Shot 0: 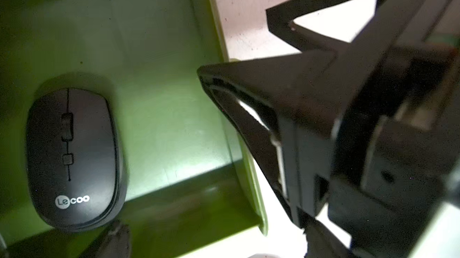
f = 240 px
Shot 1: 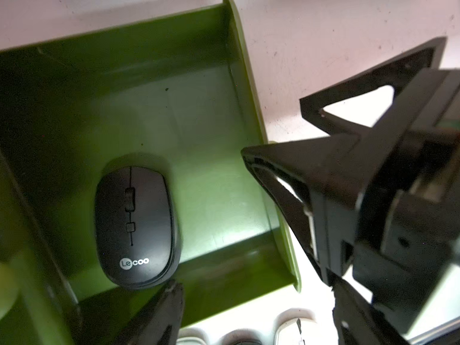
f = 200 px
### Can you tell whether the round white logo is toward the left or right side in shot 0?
left

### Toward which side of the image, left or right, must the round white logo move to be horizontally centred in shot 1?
right

